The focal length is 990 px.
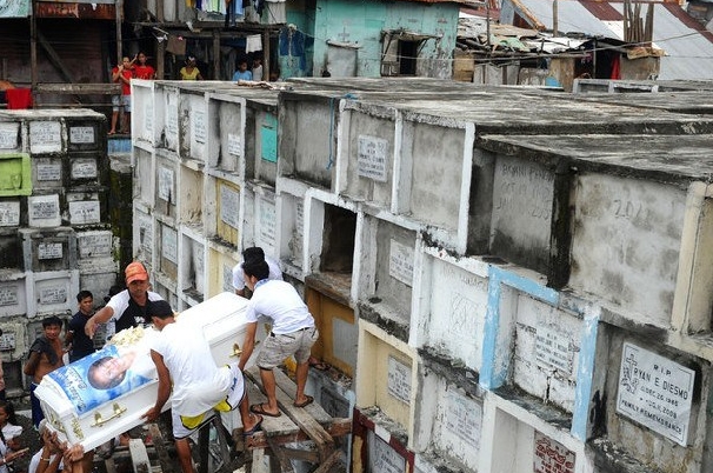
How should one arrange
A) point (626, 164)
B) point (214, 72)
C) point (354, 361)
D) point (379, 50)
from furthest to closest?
1. point (379, 50)
2. point (214, 72)
3. point (354, 361)
4. point (626, 164)

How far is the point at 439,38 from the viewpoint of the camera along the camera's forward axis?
77.7 feet

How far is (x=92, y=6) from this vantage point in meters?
17.2

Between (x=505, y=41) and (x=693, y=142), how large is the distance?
19.8 meters

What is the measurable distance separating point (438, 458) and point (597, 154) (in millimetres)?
2403

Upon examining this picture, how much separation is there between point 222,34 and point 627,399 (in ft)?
49.8

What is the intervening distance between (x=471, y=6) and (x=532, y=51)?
75.4 inches

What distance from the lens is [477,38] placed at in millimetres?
25702

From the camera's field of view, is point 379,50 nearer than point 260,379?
No

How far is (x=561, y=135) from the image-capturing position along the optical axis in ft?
20.7

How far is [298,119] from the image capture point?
833 cm

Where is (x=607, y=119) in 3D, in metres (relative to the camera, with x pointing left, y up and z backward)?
(-1.80, 0.84, -7.10)

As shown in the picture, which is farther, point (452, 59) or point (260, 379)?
point (452, 59)

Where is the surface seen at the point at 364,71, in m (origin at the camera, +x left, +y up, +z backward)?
(-0.18, 3.82, -22.90)

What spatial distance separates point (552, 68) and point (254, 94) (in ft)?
57.5

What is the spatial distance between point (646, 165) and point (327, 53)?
58.9 feet

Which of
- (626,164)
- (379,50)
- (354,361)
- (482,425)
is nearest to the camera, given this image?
(626,164)

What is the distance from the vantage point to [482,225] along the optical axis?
613cm

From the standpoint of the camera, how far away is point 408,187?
683 cm

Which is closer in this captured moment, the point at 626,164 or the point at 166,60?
the point at 626,164

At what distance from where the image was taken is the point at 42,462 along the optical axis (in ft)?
23.7

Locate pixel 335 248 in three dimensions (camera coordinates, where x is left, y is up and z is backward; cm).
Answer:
(17, -10, -809)

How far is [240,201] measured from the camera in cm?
916
